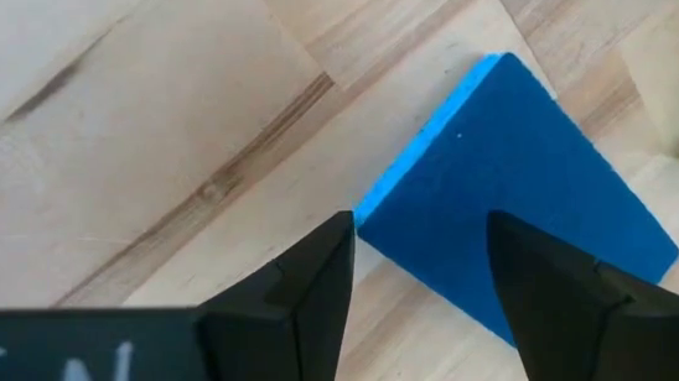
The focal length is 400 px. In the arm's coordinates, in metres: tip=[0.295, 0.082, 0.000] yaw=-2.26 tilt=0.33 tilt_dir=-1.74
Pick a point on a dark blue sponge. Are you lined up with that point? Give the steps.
Dark blue sponge: at (498, 156)
Spot straight below the gripper: (424, 232)
Gap right in the image ~ 0.018 m
Gap up in the image ~ 0.021 m
Image right, in the arm's axes = (cos(yaw), sin(yaw)) = (cos(-2.26), sin(-2.26)) = (-0.636, -0.772)
Image up, in the arm's axes = (-sin(yaw), cos(yaw)) = (0.772, -0.636)
Move = gap right * image right + gap up * image up = 0.018 * (-0.636, -0.772) + 0.021 * (0.772, -0.636) = (0.005, -0.027) m
New position = tip + move = (0.295, 0.082) + (0.005, -0.027) = (0.300, 0.055) m
Distance to move = sqrt(0.005**2 + (-0.027)**2) = 0.027 m
Lined up (within 0.02 m)? 0.027 >= 0.02, so no
